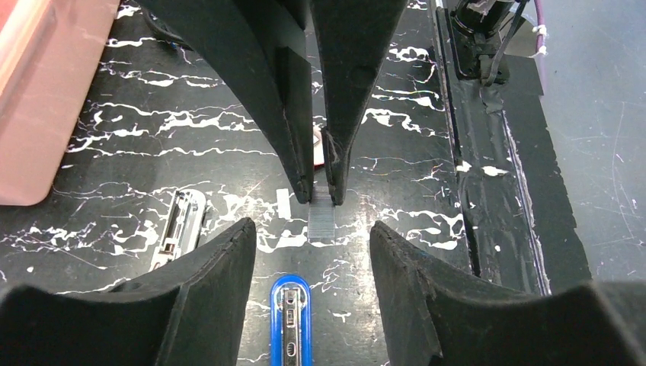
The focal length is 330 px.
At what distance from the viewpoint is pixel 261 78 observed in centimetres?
9.6

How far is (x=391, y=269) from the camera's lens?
106mm

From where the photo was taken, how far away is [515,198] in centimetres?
36.5

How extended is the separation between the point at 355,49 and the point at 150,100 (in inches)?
13.89

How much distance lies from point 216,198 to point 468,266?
0.262 m

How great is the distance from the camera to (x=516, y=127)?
402mm

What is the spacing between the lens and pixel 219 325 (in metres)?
0.094

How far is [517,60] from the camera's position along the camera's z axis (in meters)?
0.448

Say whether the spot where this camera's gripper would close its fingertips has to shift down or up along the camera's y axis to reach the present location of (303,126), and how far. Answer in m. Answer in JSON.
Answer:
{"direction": "up", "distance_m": 0.040}

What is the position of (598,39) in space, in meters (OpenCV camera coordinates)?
(0.415, -0.217, 0.480)

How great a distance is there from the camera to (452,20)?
0.453 metres

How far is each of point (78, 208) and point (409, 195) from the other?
33.3cm

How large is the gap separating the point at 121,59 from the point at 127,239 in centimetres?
22.2

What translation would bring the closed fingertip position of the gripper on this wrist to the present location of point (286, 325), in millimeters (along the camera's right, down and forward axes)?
(-22, 96, 119)

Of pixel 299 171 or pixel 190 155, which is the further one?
pixel 190 155

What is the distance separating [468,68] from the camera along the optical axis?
42.7cm

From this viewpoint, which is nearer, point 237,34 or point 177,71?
point 237,34

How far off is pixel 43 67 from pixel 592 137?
1.959 feet

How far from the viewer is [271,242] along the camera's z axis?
32.0 cm

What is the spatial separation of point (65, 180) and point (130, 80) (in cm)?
13.3

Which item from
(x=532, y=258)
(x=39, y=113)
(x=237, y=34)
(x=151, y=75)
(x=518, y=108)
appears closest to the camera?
(x=237, y=34)

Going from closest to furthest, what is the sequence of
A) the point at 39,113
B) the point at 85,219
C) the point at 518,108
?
the point at 39,113, the point at 85,219, the point at 518,108

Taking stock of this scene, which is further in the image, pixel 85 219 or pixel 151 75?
pixel 151 75

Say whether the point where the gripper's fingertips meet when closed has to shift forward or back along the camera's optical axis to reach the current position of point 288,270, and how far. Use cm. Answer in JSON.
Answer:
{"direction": "forward", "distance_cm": 16.2}

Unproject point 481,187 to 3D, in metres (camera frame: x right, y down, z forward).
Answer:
(0.184, 0.002, 0.367)

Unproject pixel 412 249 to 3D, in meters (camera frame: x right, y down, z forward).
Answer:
(0.031, 0.020, 0.106)

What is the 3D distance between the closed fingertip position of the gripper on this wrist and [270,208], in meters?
0.189
